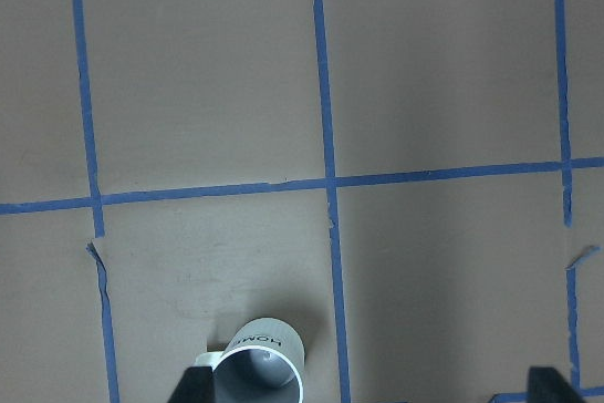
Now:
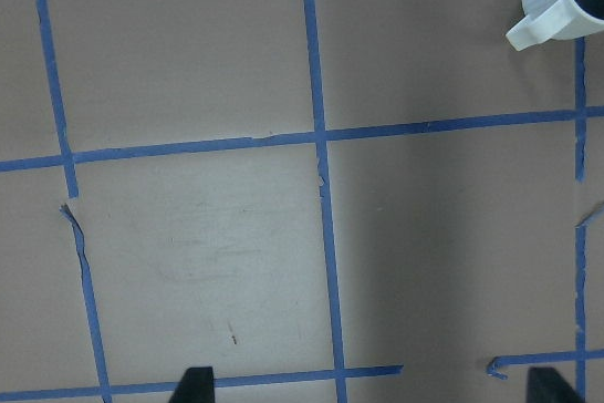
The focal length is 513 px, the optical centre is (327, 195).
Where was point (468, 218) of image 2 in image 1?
[467, 260]
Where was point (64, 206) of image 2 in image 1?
[90, 245]
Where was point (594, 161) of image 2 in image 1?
[580, 207]
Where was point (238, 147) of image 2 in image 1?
[255, 192]
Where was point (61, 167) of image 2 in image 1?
[89, 208]
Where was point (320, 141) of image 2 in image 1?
[330, 187]
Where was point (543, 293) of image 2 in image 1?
[538, 332]
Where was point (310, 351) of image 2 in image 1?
[318, 388]
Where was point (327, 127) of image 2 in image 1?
[337, 175]
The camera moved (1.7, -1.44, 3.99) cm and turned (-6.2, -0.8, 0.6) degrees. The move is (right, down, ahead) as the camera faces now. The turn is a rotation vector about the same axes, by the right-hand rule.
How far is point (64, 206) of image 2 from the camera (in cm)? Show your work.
Same point in image 1: (90, 245)
Lens distortion: small
Corrected for the turn = (90, 245) rotated by (6.2, 0.8, -0.6) degrees = (100, 192)
Parallax in x = 100 - 64 = 36 px
Pixels from centre = 100 - 327 = -227 px
Depth = (focal length * move right - pixels from centre * move ahead) / parallax = (513 * 1.7 - (-227) * 3.99) / 36 = (872.1 - (-905.73)) / 36 = 1777.83 / 36 = 49.4 cm
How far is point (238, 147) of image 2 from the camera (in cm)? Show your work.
Same point in image 1: (255, 192)
Lens distortion: small
Corrected for the turn = (255, 192) rotated by (6.2, 0.8, -0.6) degrees = (262, 137)
Parallax in x = 262 - 238 = 24 px
Pixels from centre = 262 - 327 = -65 px
Depth = (focal length * move right - pixels from centre * move ahead) / parallax = (513 * 1.7 - (-65) * 3.99) / 24 = (872.1 - (-259.35)) / 24 = 1131.45 / 24 = 47.1 cm
